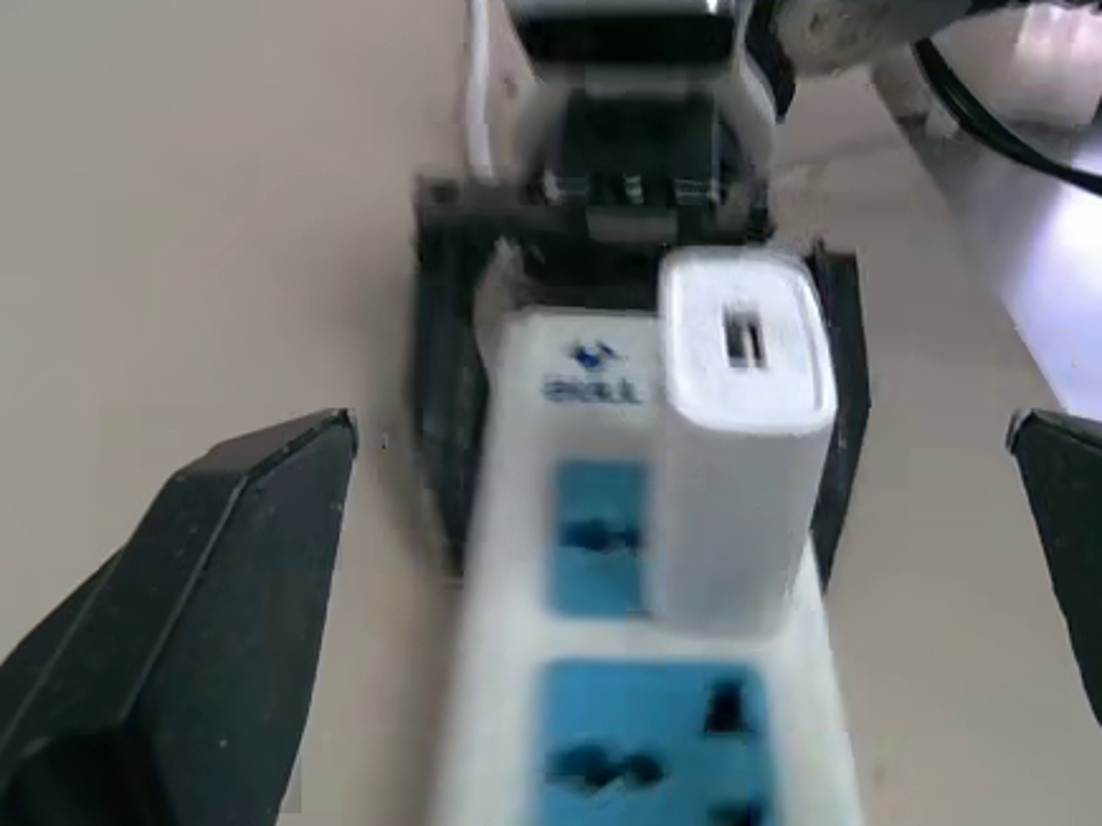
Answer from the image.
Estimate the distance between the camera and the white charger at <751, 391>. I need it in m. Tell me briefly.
Somewhere near 0.134 meters.

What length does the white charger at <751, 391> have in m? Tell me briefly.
Around 0.060 meters, longest side.

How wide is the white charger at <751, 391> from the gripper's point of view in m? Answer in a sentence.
My estimate is 0.023 meters.

